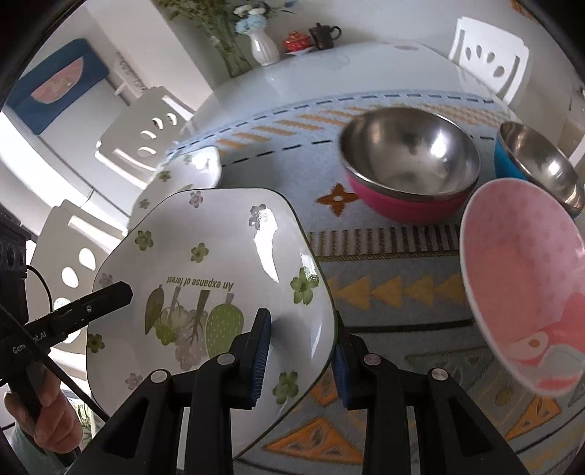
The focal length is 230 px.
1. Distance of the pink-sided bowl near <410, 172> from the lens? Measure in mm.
Maybe 172 millimeters.
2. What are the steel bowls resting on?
The steel bowls are resting on a table with a patterned cover.
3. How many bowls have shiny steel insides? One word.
Two
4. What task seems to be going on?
The gripper seems to be picking up or placing an oval plate with a plant design.
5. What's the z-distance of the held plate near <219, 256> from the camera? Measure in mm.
Looks like 159 millimeters.
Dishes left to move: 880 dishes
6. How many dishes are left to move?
There are 880 dishes left to move.
